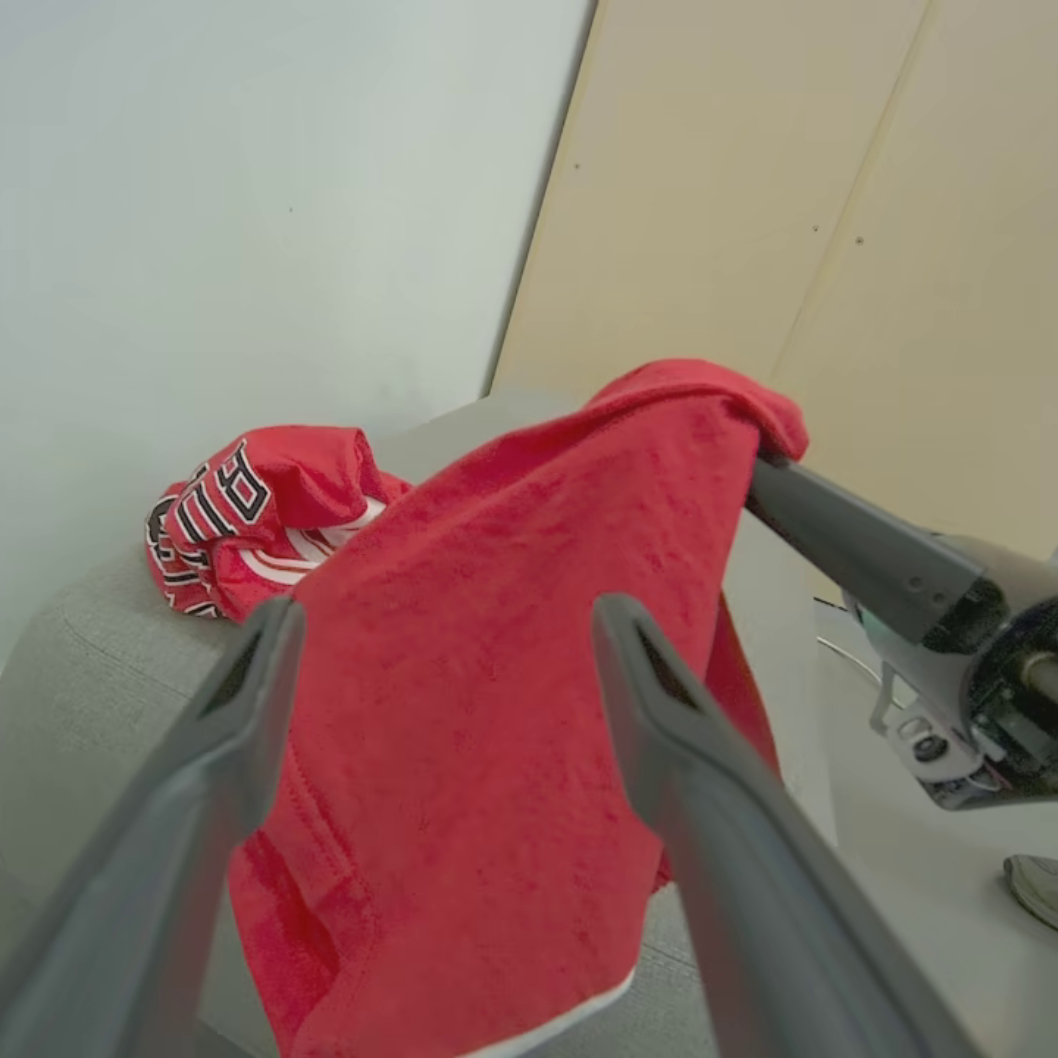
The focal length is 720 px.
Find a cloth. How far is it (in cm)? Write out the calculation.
Position in the image: (249, 523)
Edge pixels: (161, 588), (365, 439)
Size in pixels = √((365 − 161)² + (588 − 439)²) = 253 px
Actual size ≈ 16.5 cm
Depth = focal length × actual size ÷ size in pixels = 720 × 16.5 ÷ 253 = 47.0 cm
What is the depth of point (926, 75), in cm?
123.5
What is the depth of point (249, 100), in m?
0.732
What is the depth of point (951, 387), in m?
1.410
